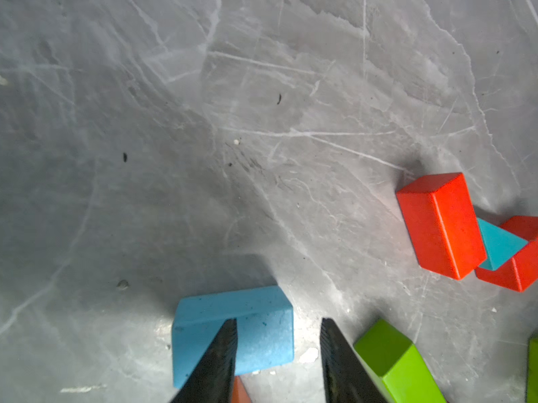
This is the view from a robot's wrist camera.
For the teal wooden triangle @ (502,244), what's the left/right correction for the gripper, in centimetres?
About 15.0 centimetres to the right.
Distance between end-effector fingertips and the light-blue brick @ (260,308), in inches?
Around 0.9 inches, I'd say.
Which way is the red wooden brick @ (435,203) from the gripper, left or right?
I'm going with right.
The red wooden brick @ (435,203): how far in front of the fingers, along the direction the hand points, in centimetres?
6.1 centimetres from the fingertips.
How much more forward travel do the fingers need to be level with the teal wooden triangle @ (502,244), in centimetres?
Around 6.4 centimetres forward.
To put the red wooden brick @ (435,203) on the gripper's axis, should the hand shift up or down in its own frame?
It's up in the gripper's frame.
